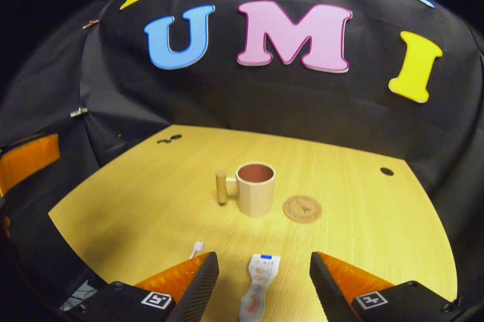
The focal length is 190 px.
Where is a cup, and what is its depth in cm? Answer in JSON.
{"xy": [256, 202], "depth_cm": 36.5}
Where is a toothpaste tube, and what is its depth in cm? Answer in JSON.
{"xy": [264, 263], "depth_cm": 27.7}
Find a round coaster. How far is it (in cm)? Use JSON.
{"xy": [302, 208], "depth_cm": 41.2}
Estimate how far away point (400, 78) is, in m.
0.420
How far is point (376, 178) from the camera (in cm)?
52.6
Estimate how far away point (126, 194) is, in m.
0.419
